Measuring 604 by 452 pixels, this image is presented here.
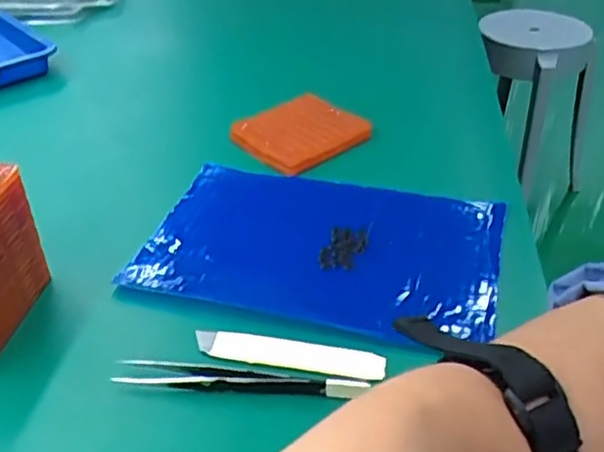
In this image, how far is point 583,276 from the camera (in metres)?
0.330

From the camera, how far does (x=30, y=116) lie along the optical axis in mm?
590

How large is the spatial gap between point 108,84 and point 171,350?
366mm

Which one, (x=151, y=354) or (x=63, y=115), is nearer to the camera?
(x=151, y=354)

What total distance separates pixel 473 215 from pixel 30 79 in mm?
454

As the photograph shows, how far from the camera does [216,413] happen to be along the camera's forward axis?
308 mm

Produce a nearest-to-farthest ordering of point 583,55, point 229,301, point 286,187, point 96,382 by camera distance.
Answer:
point 96,382 < point 229,301 < point 286,187 < point 583,55

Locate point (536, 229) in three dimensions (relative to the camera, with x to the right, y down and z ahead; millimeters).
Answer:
(746, 11, 2023)

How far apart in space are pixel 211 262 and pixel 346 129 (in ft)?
0.604

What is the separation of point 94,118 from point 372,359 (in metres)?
0.365

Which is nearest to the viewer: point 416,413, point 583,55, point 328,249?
point 416,413

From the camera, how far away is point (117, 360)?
1.104 ft

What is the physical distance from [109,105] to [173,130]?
8.9 centimetres

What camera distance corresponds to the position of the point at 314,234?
0.421 meters

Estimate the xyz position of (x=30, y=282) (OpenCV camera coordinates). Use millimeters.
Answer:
(-160, 33, 375)

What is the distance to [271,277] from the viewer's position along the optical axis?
0.386m

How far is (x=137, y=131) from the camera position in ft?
1.770

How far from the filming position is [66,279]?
40.2 cm

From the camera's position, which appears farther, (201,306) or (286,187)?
(286,187)

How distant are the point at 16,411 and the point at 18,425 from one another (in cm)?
1.0

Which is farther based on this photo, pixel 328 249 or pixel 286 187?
pixel 286 187

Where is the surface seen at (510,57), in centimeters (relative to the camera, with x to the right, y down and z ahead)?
(46.1, -37.4, 140.9)

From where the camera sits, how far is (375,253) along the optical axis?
410 millimetres
